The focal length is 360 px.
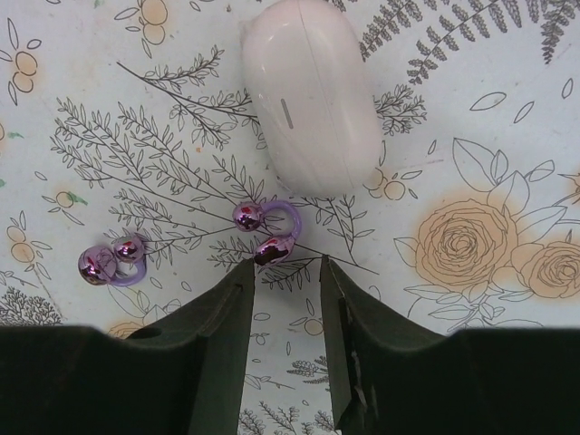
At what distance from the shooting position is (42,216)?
17.0 centimetres

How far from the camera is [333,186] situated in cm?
12.4

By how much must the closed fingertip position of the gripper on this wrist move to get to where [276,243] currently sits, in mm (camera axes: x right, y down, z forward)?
(-4, -10, 4)

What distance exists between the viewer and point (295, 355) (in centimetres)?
18.0

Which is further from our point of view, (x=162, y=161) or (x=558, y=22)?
(x=162, y=161)

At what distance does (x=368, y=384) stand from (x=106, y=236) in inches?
5.91

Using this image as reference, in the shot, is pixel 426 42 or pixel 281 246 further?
pixel 281 246

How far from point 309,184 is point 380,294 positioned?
6.8 cm

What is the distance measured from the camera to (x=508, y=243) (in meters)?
0.146

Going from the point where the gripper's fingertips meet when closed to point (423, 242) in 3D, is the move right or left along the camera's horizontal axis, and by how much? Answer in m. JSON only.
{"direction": "right", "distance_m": 0.058}

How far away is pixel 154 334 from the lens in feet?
0.238

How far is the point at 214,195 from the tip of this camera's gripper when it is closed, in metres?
0.045

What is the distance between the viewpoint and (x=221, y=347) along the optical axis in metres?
0.082

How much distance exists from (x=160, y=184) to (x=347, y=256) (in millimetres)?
88

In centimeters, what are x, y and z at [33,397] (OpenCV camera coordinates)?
(-2.2, 1.5, 3.1)

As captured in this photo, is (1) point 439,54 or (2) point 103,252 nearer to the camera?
(1) point 439,54

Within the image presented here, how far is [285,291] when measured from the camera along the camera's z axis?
0.549 ft

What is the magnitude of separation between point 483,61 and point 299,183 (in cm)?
7.9

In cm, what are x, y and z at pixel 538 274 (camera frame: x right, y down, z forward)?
(10.5, 2.2, 14.9)

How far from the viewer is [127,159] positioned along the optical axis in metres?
0.155

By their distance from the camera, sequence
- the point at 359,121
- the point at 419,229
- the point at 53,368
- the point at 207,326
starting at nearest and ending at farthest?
the point at 53,368 < the point at 207,326 < the point at 359,121 < the point at 419,229

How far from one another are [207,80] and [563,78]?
13.0 cm

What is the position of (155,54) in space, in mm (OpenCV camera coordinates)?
(-53, -65, 138)

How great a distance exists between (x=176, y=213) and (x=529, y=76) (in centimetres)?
14.9

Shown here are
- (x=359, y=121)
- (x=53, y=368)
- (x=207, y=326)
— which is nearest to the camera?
(x=53, y=368)

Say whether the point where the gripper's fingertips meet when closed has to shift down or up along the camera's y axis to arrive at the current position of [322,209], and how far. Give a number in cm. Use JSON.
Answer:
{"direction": "up", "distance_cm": 2.4}

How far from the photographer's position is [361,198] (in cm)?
14.8
